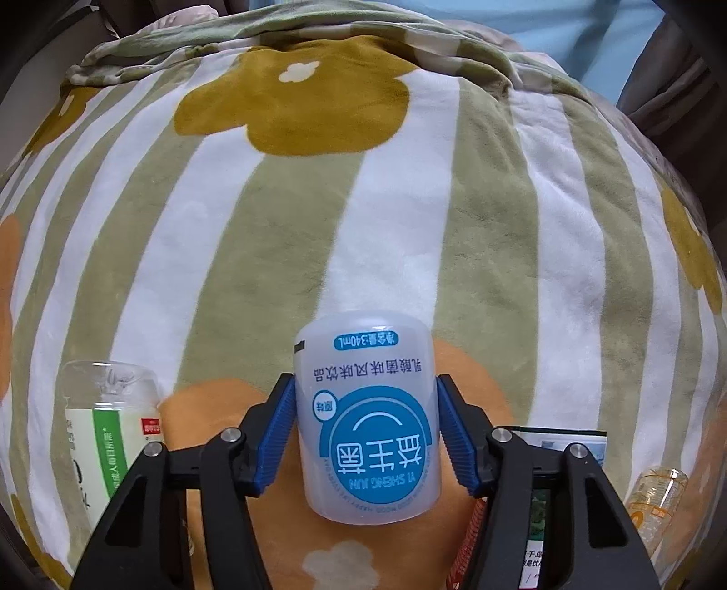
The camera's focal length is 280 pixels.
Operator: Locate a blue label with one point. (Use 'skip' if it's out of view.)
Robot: 368,427
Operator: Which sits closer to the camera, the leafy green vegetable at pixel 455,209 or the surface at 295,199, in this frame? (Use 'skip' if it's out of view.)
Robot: skip
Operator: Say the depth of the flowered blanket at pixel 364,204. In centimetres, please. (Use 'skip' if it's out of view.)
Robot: 16.5
